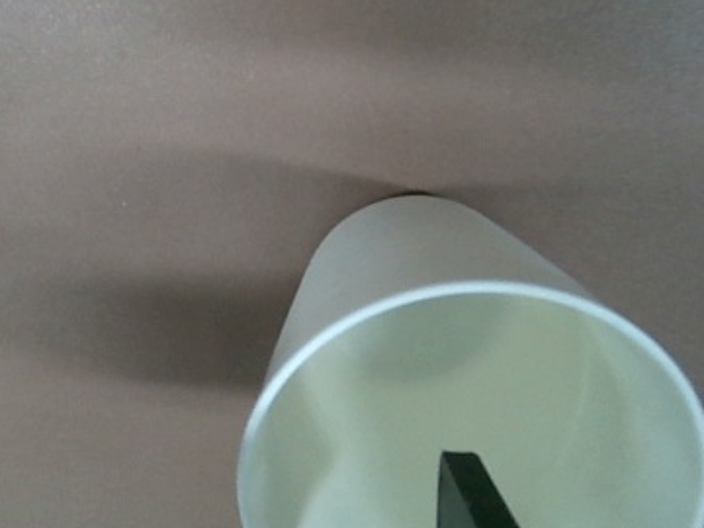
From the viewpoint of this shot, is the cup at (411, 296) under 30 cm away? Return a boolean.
True

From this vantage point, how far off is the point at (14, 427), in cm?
21.8 cm, roughly.

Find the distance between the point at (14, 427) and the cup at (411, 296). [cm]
They're about 15.5 cm apart.

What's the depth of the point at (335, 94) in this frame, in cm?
Looks like 18.8 cm.

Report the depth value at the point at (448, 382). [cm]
21.8 cm or so.

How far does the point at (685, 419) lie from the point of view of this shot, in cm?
13.1 cm, roughly.

